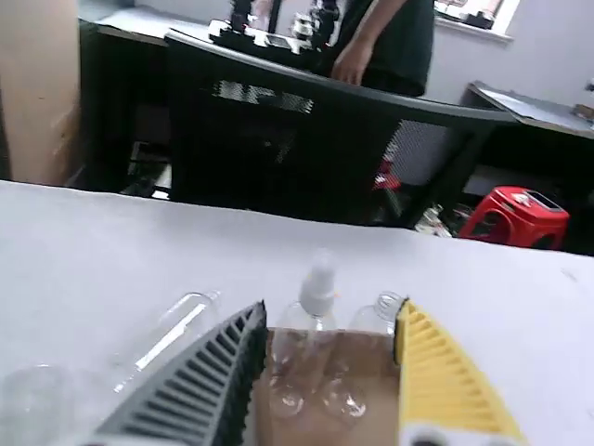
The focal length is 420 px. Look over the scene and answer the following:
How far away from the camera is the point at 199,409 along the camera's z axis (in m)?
0.08

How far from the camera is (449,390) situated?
91mm

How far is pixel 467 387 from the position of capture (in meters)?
0.09

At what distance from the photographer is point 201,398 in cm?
8.6

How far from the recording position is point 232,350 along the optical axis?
99mm

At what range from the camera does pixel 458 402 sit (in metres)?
0.09

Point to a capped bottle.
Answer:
(316, 321)

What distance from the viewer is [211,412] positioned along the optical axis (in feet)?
0.27

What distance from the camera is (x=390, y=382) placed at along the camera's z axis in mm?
342
